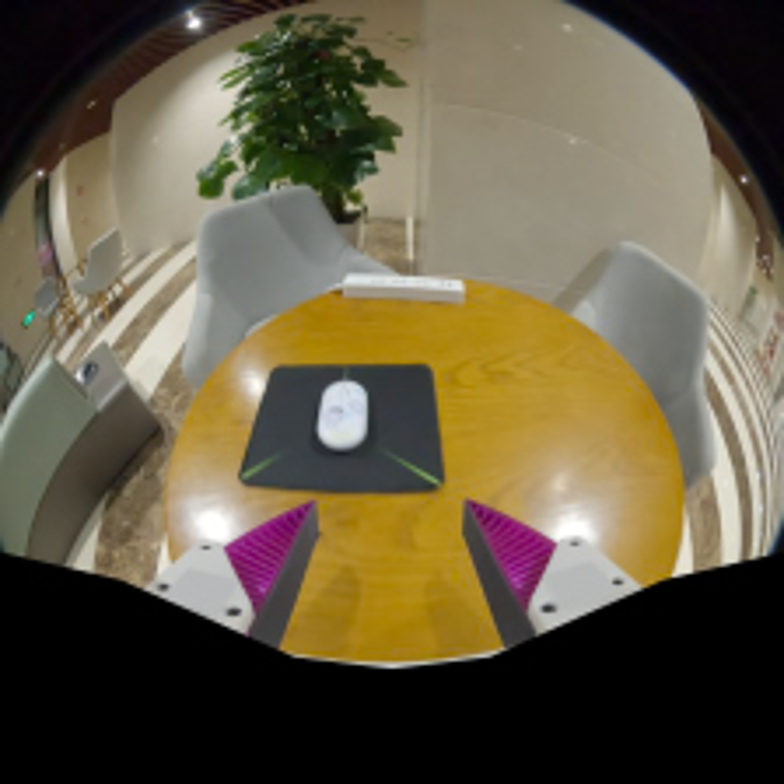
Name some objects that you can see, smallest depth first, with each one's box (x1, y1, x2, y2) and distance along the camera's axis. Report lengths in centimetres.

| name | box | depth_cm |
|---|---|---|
| white computer mouse | [315, 382, 368, 452] | 35.5 |
| black mouse pad | [238, 364, 444, 494] | 36.1 |
| white power strip | [343, 273, 466, 304] | 56.9 |
| gray chair | [182, 186, 392, 388] | 95.8 |

